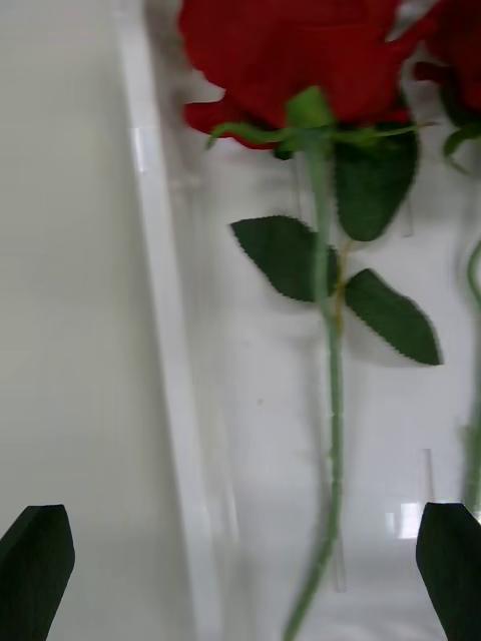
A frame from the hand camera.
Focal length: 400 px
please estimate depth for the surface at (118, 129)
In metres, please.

0.199 m.

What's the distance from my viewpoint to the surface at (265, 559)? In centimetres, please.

20.4 cm.

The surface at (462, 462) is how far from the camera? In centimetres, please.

18.7 cm.

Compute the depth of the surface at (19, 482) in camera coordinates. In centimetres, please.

22.1 cm.

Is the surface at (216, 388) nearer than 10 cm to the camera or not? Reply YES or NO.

NO.

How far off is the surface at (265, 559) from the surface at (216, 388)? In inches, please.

3.7 in.

